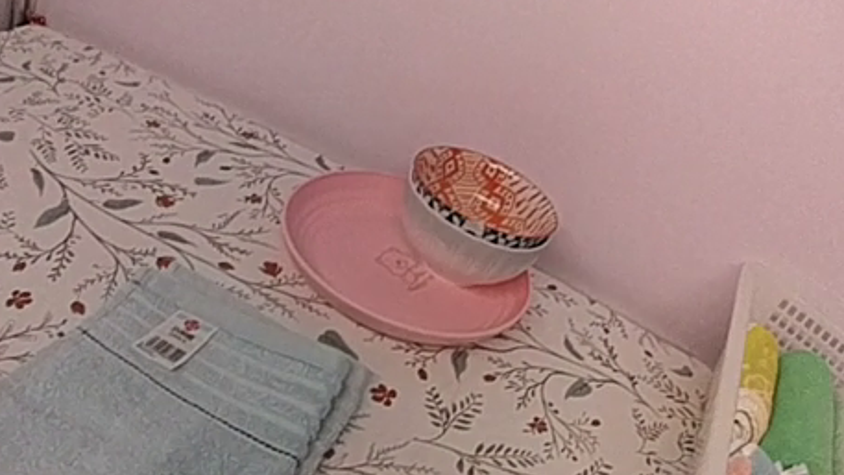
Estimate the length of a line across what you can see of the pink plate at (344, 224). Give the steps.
True size ≈ 18.5 cm
Opposite edges: (298, 190), (489, 335)
Size in pixels = √((489 − 298)² + (335 − 190)²) = 240 px
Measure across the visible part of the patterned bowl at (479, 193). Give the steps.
True size ≈ 11.9 cm
Opposite edges: (415, 162), (553, 232)
Size in pixels = √((553 − 415)² + (232 − 162)²) = 155 px
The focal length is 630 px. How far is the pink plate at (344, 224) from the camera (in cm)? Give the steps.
Distance = focal length × true size / size in pixels = 630 × 18.5 / 240 = 48.6 cm
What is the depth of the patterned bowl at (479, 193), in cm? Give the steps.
Distance = focal length × true size / size in pixels = 630 × 11.9 / 155 = 48.4 cm
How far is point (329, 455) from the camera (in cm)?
33.7
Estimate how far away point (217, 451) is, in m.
0.307
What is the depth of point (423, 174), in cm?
47.2
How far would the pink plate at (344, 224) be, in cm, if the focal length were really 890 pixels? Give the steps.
Distance = focal length × true size / size in pixels = 890 × 18.5 / 240 = 68.6 cm
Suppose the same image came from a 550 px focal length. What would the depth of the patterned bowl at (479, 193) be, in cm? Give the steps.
Distance = focal length × true size / size in pixels = 550 × 11.9 / 155 = 42.2 cm
